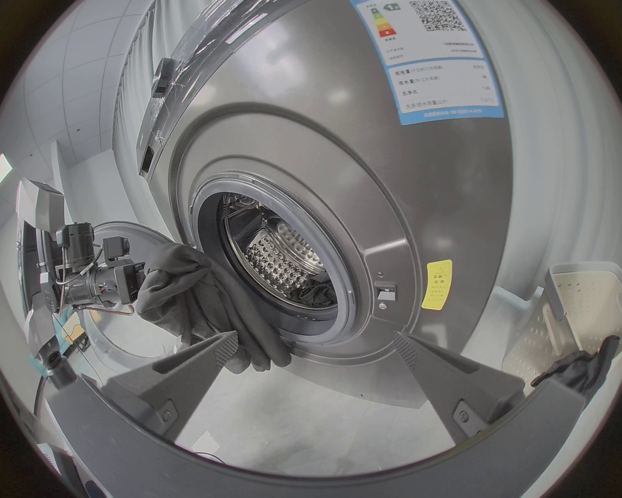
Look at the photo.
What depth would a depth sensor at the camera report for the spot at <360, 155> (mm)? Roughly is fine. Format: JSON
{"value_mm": 101}
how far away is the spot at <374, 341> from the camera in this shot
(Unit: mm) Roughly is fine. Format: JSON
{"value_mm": 204}
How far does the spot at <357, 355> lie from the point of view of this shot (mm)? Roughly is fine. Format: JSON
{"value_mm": 243}
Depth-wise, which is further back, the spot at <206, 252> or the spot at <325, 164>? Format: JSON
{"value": "spot at <206, 252>"}
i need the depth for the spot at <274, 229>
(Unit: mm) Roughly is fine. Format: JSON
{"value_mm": 610}
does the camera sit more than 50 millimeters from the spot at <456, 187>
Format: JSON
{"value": true}
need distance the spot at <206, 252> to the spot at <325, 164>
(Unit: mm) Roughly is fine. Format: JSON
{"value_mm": 313}
